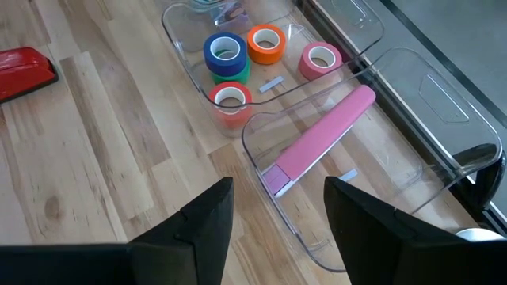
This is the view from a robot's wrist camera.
**Identify whether the pink stapler located at (318, 142) is left or right of the gripper in the image.**
Right

**Along the tool's pointing axis, how far past the tip is the pink stapler located at (318, 142) (cm)?**
About 18.7 cm

